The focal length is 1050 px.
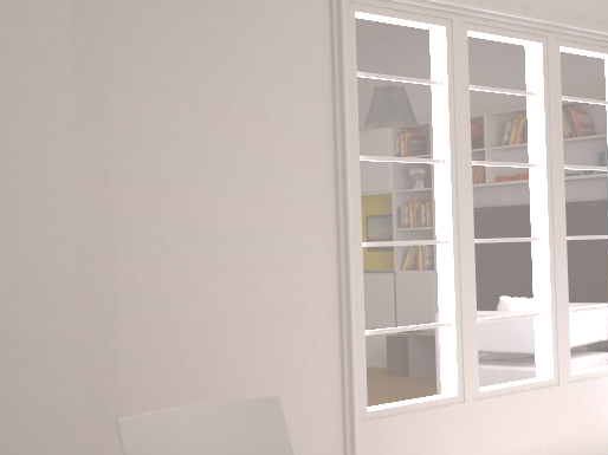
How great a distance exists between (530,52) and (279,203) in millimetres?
2059

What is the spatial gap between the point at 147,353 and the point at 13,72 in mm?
1194

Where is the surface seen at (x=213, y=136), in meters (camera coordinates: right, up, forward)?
(-0.37, 0.37, 4.27)

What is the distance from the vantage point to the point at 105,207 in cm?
393

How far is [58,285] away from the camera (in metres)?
3.58

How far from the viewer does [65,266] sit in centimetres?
360

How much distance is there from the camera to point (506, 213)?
5608mm

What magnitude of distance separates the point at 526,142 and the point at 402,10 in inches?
46.2

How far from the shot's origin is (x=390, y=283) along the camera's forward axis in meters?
5.00

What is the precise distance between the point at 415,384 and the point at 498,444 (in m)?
0.67

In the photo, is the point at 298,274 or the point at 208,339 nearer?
the point at 208,339

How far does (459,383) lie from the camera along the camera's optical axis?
5241 millimetres

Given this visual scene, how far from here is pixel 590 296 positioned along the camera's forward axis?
6.10 m

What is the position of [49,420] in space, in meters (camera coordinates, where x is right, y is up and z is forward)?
(-0.87, -0.65, 3.54)

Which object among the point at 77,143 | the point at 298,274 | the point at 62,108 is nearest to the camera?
the point at 62,108

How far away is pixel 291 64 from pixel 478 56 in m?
1.35

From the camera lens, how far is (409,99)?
5.13m

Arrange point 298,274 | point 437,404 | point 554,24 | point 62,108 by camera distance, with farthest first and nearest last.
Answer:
point 554,24, point 437,404, point 298,274, point 62,108

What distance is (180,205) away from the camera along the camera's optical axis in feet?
13.6

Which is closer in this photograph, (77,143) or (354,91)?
(77,143)

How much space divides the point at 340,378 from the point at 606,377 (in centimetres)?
212

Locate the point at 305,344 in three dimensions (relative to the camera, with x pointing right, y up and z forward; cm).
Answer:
(1, -51, 457)

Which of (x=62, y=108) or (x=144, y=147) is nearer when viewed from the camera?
(x=62, y=108)
